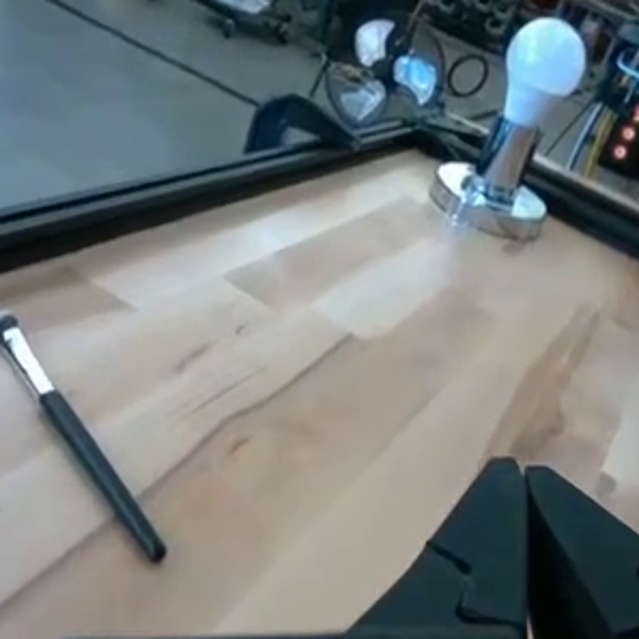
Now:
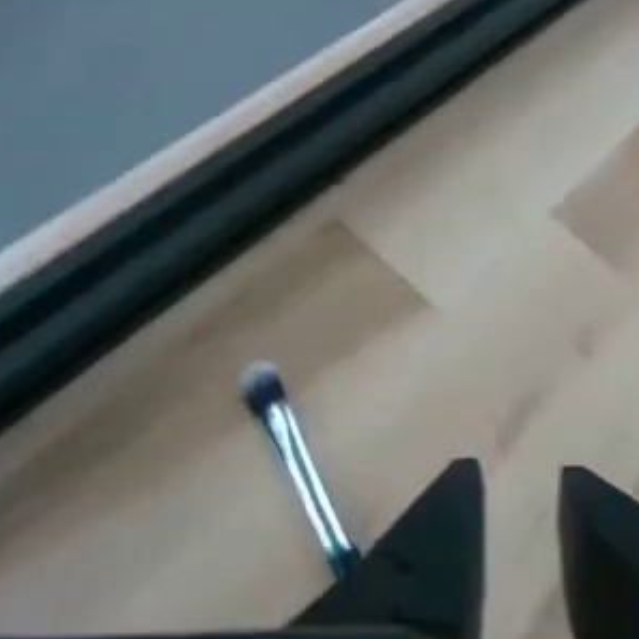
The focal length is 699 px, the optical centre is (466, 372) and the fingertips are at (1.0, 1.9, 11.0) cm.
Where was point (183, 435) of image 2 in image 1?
out of view
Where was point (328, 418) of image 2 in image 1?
[49, 345]
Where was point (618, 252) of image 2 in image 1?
[267, 296]
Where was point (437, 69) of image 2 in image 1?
[143, 216]
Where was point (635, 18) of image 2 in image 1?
[282, 208]
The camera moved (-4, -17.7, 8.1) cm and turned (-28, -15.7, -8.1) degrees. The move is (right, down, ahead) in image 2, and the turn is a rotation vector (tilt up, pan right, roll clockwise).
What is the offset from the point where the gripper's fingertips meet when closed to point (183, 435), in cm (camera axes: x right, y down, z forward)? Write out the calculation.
Match in image 1: out of view, so can't triangulate
Depth by eye ≈ 17.6 cm
Right of the camera = (x - centre x) × depth / focal length = (183 - 466) × 17.6 / 699 = -7.1 cm
Down from the camera = (y - centre y) × depth / focal length = (435 - 372) × 17.6 / 699 = 1.6 cm
From the fingertips = (right, down, depth) - fingertips = (-7.1, 1.6, 17.6) - (1.0, 1.9, 11.0) = (-8.1, -0.3, 6.6) cm
Between the fingers? no
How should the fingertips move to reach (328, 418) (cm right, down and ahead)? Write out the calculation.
Match in image 1: (49, 345)
Lens distortion: small
Corrected for the turn = (49, 345) rotated by (28, 15.7, 8.1) degrees = (267, -60)
Parallax in y = -60 - 418 = -478 px
Pixels from centre = -60 - 372 = -432 px
Depth = (focal length × move down - pixels from centre × move ahead) / parallax = (699 × (-17.7) - (-432) × 8.1) / (-478) = (-12372.3 - (-3499.2)) / (-478) = -8873.1 / (-478) = 18.6 cm
Right of the camera = (x - centre x) × depth / focal length = (328 - 466) × 18.6 / 699 = -3.7 cm
Down from the camera = (y - centre y) × depth / focal length = (418 - 372) × 18.6 / 699 = 1.2 cm
From the fingertips = (right, down, depth) - fingertips = (-3.7, 1.2, 18.6) - (1.0, 1.9, 11.0) = (-4.7, -0.7, 7.6) cm
Between the fingers? no
